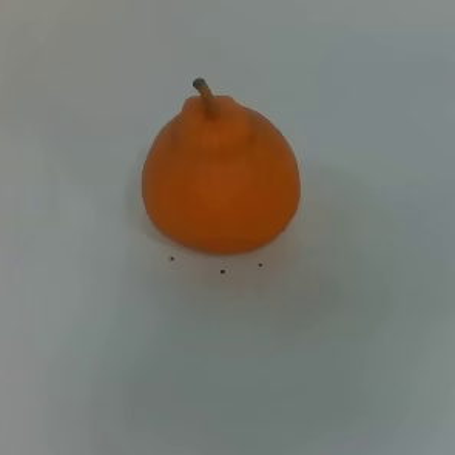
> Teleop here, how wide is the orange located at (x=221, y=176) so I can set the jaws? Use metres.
I'd put it at 0.081 meters.
